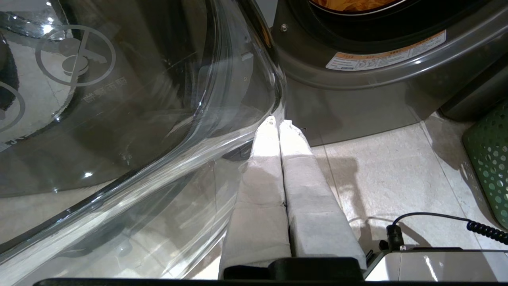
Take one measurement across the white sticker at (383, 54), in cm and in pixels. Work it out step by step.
Real size ≈ 25.4 cm
Opposite edges: (326, 67), (444, 42)
Size in the image = √((444 - 326)² + (67 - 42)²) = 121 px
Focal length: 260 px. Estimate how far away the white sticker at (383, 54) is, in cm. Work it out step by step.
Distance from the camera = focal length · real size / size in the image = 260 · 25.4 / 121 = 54.6 cm
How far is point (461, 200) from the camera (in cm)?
74.9
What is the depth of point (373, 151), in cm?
81.6
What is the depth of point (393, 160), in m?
0.80
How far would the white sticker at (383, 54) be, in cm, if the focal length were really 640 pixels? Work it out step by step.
Distance from the camera = focal length · real size / size in the image = 640 · 25.4 / 121 = 134.3 cm
